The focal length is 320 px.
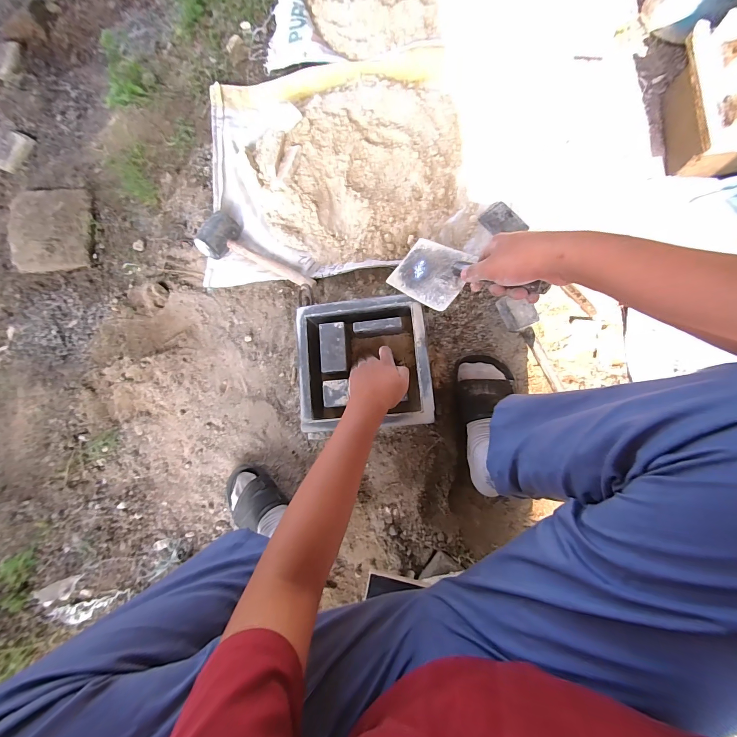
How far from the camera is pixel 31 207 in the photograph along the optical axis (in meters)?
0.804

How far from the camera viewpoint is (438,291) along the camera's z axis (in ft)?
1.742

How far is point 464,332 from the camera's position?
695 millimetres

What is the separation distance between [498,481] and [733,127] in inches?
28.80

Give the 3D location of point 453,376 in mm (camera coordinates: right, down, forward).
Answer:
(180, 18, 677)

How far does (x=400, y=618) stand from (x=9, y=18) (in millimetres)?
1786

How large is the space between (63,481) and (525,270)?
1.012 meters

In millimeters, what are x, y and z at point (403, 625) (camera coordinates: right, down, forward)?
(43, 313, 389)

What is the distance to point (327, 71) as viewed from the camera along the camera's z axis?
0.799 m

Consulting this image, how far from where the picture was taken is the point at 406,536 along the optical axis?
641mm

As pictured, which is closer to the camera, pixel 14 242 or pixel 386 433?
pixel 386 433

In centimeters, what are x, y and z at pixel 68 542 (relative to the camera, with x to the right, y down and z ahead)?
(-66.9, 38.9, 71.2)

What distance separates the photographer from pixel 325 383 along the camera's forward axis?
0.592 meters

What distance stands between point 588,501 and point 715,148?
712mm

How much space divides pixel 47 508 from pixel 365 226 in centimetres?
96.5

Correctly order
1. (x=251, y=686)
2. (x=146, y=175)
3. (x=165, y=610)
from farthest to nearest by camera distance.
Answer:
(x=146, y=175) > (x=165, y=610) > (x=251, y=686)

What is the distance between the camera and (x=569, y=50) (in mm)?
744

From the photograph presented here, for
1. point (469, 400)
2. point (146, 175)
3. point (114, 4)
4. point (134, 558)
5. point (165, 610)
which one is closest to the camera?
point (165, 610)

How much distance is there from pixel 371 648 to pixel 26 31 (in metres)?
1.708

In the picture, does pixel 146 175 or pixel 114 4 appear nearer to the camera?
pixel 146 175

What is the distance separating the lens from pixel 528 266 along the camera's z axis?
33.2 centimetres

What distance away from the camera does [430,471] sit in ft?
2.124

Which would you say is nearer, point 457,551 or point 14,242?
point 457,551
